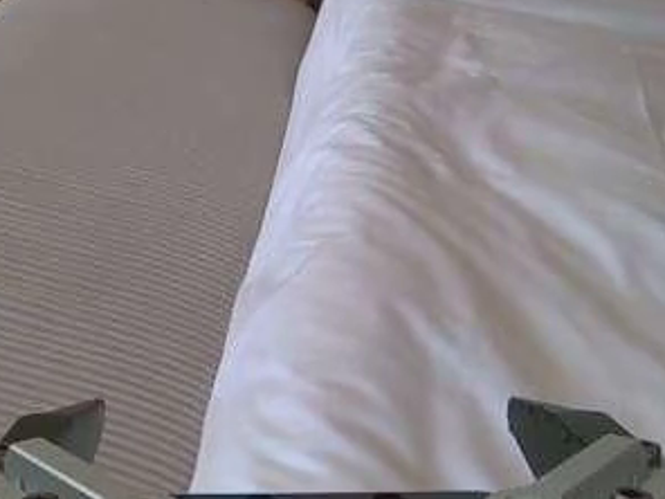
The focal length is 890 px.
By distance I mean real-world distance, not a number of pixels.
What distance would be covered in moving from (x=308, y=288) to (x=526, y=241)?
196mm

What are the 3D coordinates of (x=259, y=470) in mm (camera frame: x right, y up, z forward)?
(-42, -126, 507)

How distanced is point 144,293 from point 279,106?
0.41 meters

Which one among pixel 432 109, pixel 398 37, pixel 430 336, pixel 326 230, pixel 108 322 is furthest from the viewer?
pixel 398 37

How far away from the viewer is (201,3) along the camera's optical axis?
1326mm

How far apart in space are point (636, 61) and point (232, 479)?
2.420ft

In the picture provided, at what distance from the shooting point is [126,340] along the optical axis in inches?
29.80

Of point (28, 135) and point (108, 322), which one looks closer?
point (108, 322)

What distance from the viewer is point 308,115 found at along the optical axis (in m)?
0.98

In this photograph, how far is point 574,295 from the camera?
676 mm

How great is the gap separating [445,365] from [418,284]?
7.8 centimetres

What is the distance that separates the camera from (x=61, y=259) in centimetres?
81.3

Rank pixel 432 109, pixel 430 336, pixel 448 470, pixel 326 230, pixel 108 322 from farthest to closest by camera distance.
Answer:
pixel 432 109, pixel 108 322, pixel 326 230, pixel 430 336, pixel 448 470

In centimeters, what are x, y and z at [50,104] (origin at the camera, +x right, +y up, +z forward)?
(-33.2, 17.1, 101.3)

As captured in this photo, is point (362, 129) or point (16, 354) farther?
point (362, 129)

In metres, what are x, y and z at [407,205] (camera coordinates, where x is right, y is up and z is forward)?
(0.059, 0.036, 0.724)

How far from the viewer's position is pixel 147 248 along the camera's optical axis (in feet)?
2.81

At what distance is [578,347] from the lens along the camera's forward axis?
0.63 m

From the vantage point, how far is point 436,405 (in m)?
0.55

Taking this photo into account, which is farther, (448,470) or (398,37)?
(398,37)

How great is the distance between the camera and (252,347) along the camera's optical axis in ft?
2.07

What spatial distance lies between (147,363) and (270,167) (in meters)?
0.35

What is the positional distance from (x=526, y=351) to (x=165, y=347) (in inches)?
12.39
